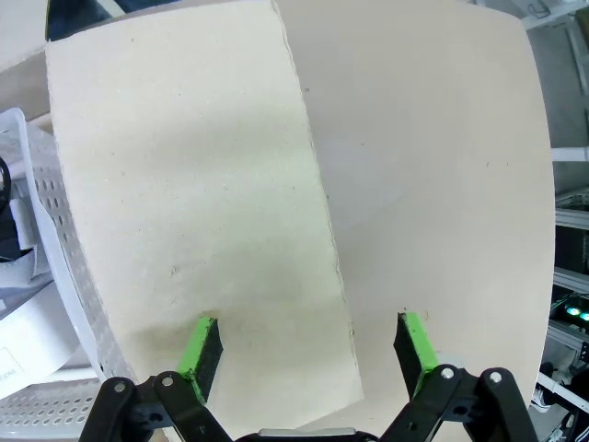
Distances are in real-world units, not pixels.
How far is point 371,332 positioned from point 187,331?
188 mm

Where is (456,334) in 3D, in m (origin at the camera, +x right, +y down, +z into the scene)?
(0.171, 0.113, 0.311)

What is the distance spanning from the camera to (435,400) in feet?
0.28

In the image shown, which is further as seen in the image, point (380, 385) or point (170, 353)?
point (380, 385)

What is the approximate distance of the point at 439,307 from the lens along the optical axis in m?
0.30

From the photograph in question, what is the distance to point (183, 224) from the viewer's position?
0.14 m

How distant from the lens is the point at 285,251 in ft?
0.53

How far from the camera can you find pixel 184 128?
137mm

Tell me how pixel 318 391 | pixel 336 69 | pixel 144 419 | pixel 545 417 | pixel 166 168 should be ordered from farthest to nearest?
pixel 545 417, pixel 336 69, pixel 318 391, pixel 166 168, pixel 144 419

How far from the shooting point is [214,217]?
14.8 cm

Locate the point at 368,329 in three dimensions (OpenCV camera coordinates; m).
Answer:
(0.066, 0.091, 0.285)

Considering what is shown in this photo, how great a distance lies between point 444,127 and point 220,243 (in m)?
0.23

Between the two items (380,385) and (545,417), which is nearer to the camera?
(380,385)

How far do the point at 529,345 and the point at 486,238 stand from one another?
196 millimetres

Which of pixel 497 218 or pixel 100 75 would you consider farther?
pixel 497 218

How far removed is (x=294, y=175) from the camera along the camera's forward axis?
0.16 metres

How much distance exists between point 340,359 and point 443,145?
0.21 meters

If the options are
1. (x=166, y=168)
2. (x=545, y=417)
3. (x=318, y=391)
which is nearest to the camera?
(x=166, y=168)

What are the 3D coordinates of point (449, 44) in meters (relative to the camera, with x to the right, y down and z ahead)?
(0.151, -0.179, 0.265)

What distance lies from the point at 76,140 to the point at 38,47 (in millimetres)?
67

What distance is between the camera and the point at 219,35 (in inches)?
5.35

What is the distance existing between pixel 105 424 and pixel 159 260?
0.261ft

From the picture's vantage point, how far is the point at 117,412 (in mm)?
82
